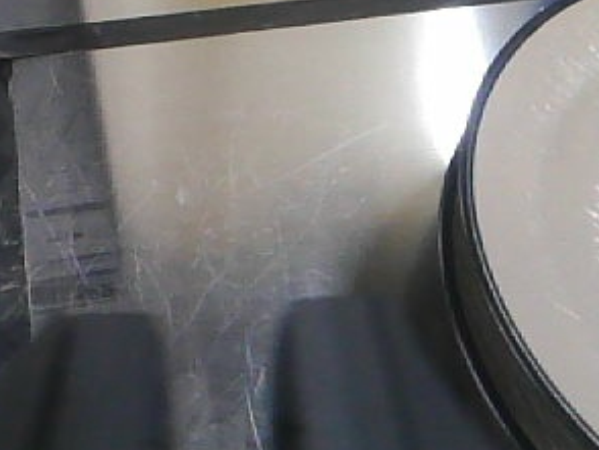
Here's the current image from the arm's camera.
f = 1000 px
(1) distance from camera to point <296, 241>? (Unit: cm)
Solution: Approx. 40.1 centimetres
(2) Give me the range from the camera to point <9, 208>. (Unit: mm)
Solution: Approx. 393 millimetres
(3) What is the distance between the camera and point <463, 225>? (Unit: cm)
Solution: Approx. 33.3 centimetres
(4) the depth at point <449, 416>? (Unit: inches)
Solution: Approx. 3.7 inches
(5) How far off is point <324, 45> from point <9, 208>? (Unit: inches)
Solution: Approx. 6.2 inches
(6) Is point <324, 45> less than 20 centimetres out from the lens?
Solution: No
